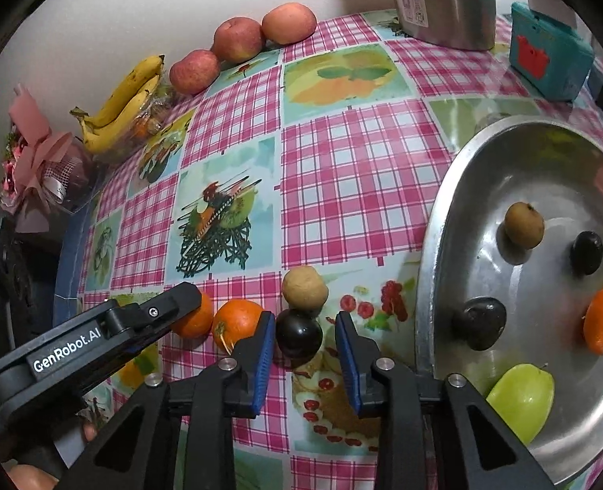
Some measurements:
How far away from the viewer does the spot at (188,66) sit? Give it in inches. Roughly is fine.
Roughly 10 in
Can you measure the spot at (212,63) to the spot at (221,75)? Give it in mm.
Roughly 30 mm
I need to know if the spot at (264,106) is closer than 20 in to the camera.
Yes
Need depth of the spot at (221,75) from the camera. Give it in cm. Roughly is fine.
Roughly 30 cm
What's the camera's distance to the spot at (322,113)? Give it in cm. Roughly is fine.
Roughly 18 cm
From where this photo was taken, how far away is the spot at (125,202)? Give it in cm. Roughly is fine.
Roughly 28 cm
